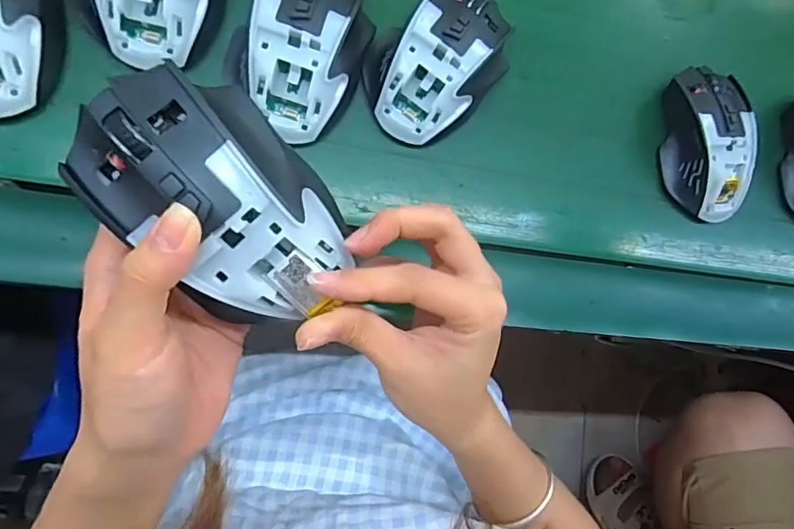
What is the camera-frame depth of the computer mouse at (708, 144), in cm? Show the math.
Edge pixels: (711, 69), (700, 222)
Real size across the view: about 11.4 cm
Size in pixels = sqrt((711 - 700)^2 + (222 - 69)^2) = 153 px
Focal length: about 520 px
Distance = focal length * real size / size in pixels = 520 * 11.4 / 153 = 38.7 cm
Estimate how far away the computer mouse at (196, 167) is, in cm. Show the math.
Edge pixels: (99, 92), (315, 306)
Real size across the view: about 12.0 cm
Size in pixels = sqrt((315 - 99)^2 + (306 - 92)^2) = 304 px
Distance = focal length * real size / size in pixels = 520 * 12.0 / 304 = 20.5 cm
